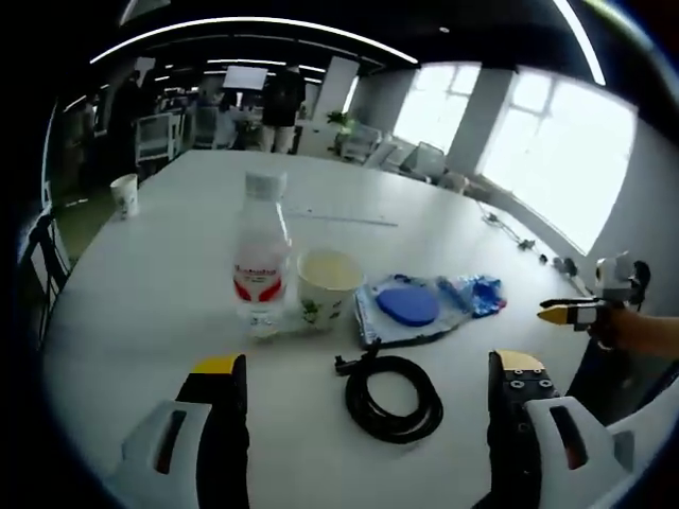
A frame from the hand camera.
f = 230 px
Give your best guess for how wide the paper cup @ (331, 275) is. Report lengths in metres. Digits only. 0.058
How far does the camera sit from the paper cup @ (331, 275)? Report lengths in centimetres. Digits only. 26.7
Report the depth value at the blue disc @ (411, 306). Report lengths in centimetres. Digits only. 32.8
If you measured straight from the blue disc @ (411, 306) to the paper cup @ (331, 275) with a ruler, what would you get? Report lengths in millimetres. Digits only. 136
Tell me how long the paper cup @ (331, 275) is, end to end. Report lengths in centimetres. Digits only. 9.0
